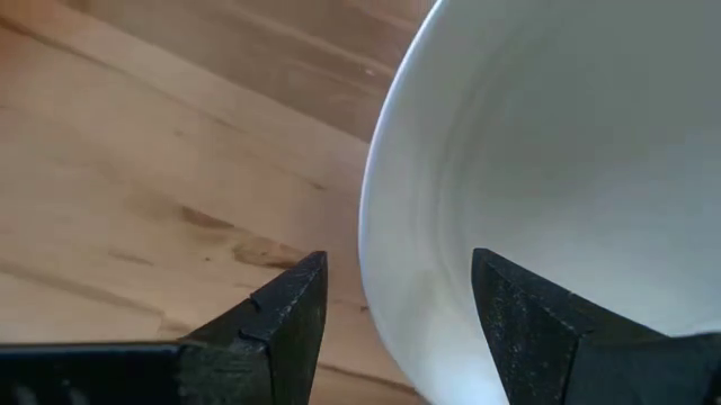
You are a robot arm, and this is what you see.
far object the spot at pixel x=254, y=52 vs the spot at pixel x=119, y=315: The spot at pixel x=119, y=315.
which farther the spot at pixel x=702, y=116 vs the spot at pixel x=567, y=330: The spot at pixel x=702, y=116.
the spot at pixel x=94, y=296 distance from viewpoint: 13 cm.
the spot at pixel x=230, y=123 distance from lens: 11 cm.
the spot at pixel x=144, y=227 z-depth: 12 cm.
